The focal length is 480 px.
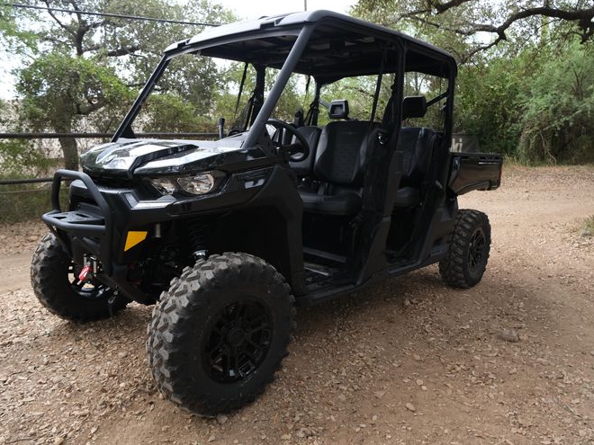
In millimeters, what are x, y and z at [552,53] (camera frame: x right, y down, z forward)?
(6555, -4354, 12612)

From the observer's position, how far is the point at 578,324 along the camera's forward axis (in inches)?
163

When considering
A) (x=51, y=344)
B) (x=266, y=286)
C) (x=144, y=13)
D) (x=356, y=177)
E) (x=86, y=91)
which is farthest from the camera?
(x=144, y=13)

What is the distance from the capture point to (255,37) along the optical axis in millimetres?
3093

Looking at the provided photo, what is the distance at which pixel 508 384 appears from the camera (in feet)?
10.3

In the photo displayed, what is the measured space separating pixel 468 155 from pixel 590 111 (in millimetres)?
14155

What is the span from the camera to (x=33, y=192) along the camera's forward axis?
791cm

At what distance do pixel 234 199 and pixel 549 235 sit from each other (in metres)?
6.33

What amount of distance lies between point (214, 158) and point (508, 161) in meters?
16.0

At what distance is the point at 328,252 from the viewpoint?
417cm

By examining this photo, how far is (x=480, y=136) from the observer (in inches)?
713

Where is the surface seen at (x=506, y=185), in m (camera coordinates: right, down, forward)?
(5.59, -0.99, 13.12)

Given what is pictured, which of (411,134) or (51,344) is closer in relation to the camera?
(51,344)

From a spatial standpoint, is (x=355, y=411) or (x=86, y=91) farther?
(x=86, y=91)

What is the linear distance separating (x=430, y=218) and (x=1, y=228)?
21.6 feet

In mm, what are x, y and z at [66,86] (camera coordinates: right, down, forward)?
(-4376, -2577, 9011)

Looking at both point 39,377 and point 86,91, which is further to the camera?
point 86,91

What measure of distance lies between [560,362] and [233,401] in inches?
91.7

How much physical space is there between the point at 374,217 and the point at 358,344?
95 centimetres

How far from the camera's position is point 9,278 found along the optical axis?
535cm

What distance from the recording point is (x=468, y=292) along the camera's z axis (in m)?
4.81

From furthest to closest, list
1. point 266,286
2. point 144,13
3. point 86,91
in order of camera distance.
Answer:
1. point 144,13
2. point 86,91
3. point 266,286

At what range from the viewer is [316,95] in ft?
16.8
